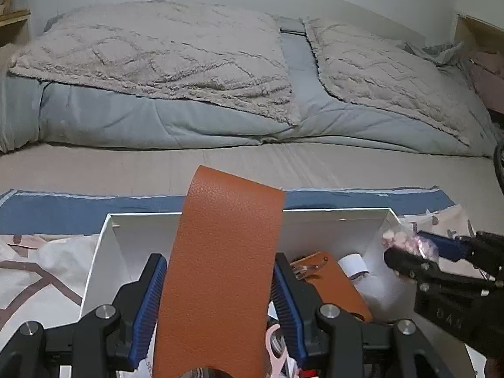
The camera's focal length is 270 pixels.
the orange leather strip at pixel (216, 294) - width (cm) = 4.2
